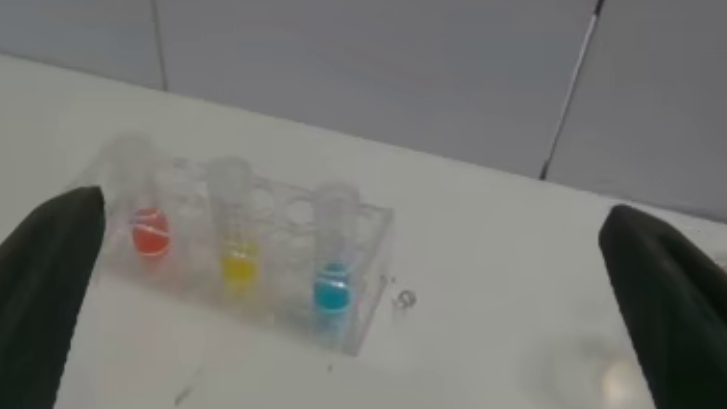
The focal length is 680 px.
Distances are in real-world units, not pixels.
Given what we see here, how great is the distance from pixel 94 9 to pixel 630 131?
52.4 cm

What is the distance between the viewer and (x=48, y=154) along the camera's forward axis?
62.7 cm

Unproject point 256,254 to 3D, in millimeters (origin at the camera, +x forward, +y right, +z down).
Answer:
(481, -78, 36)

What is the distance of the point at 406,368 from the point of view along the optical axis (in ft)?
1.56

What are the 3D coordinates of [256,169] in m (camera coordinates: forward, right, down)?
(0.633, -0.102, -0.033)

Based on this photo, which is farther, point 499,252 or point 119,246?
point 499,252

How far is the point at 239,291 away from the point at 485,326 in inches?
7.32

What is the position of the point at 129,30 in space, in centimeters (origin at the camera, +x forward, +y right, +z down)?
(68.3, -24.0, -17.9)

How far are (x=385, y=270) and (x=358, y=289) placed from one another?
6.3 centimetres

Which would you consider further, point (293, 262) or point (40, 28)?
point (40, 28)

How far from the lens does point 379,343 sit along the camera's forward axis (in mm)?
489

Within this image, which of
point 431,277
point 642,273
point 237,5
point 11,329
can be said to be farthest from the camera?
point 237,5

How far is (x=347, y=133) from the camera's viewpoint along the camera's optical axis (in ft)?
2.23

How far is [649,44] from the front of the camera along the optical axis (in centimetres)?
54.7

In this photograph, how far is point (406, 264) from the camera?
1.814ft

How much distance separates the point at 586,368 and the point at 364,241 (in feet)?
0.61

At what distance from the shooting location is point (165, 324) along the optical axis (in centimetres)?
48.5

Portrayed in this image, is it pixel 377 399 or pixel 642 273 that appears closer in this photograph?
pixel 642 273

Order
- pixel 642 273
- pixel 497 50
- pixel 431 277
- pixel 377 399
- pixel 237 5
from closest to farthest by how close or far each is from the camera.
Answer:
pixel 642 273
pixel 377 399
pixel 431 277
pixel 497 50
pixel 237 5

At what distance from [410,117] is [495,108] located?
79 mm

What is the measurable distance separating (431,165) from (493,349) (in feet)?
0.71

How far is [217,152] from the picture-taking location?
64.7cm

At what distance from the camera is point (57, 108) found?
68.5cm
